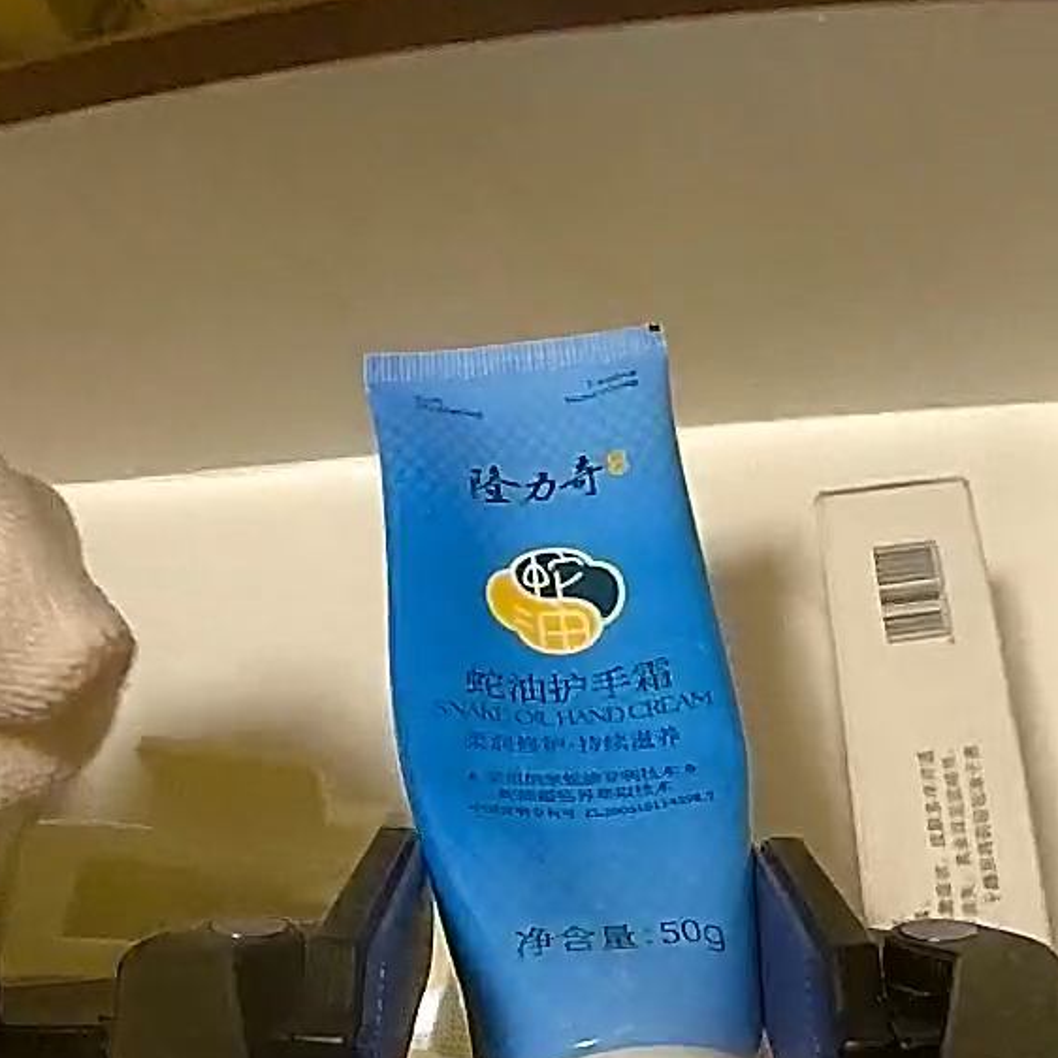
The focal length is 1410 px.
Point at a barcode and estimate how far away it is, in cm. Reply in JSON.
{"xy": [912, 584], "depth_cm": 21.9}
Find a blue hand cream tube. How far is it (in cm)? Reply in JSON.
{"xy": [567, 712], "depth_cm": 14.9}
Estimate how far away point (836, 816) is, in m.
0.239
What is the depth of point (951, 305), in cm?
25.3
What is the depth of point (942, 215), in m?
0.233
